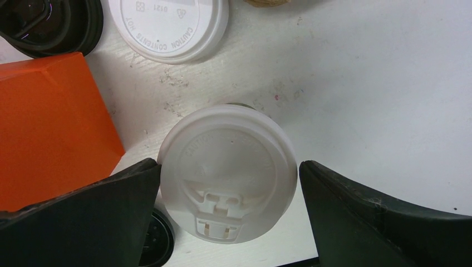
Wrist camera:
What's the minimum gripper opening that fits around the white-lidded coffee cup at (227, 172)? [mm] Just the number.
80
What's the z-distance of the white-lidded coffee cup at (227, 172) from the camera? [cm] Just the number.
13.8
